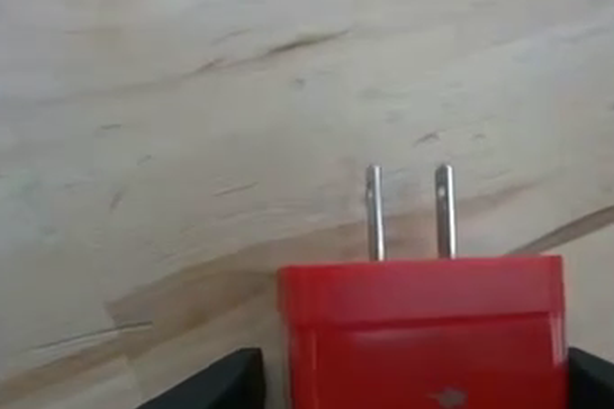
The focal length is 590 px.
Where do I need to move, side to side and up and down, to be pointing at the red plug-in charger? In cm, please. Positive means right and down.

[0.1, -1.5]

